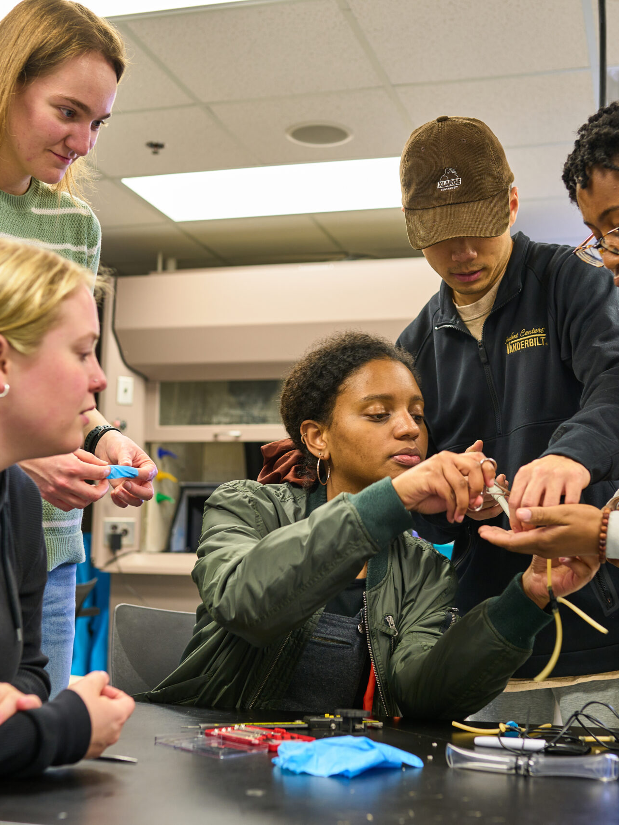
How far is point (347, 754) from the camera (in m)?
1.07
